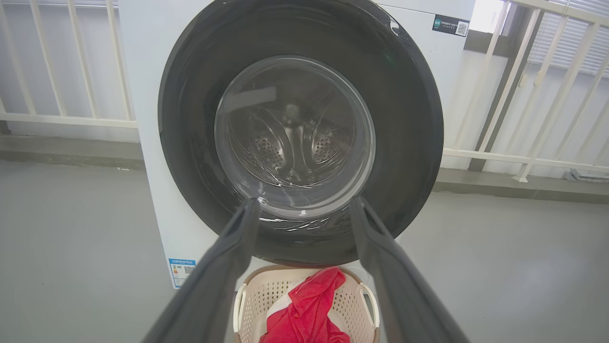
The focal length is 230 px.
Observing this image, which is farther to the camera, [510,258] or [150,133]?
[510,258]

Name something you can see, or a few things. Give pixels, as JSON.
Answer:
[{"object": "door glass", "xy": [294, 138]}]

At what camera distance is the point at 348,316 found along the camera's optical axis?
22.05 inches

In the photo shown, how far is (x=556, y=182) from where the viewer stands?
144.8 centimetres

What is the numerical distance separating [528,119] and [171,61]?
6.088 ft

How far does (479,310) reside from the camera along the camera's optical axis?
0.649 meters

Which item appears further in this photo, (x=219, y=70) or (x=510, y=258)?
(x=510, y=258)

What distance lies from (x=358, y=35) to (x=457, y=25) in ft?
0.653

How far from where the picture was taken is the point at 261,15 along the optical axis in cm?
34.3

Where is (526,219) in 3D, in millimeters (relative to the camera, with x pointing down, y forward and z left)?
(275, 1141, -1136)

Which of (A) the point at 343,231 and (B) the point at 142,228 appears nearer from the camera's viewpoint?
(A) the point at 343,231

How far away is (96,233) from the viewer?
2.640ft

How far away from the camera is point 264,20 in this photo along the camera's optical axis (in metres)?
0.348

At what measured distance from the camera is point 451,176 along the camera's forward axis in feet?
4.972

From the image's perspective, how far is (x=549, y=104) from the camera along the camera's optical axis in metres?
1.296

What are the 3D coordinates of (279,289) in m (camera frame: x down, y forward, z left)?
(0.311, 0.581, 0.061)

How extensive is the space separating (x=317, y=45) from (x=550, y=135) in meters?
1.819

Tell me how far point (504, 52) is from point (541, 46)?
17.0 centimetres
